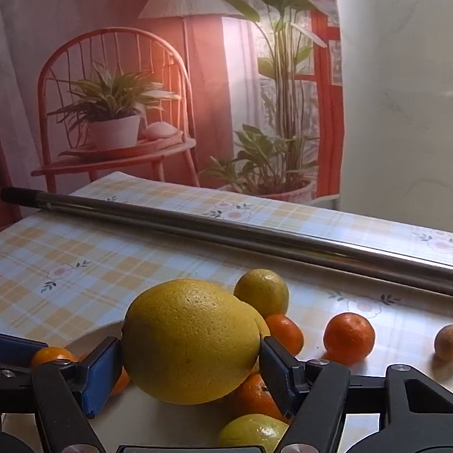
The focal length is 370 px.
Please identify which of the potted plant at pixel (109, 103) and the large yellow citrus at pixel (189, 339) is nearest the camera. The large yellow citrus is closer.
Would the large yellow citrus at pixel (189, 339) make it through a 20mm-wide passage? no
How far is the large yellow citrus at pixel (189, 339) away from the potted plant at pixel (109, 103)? Straight line: 0.926m.
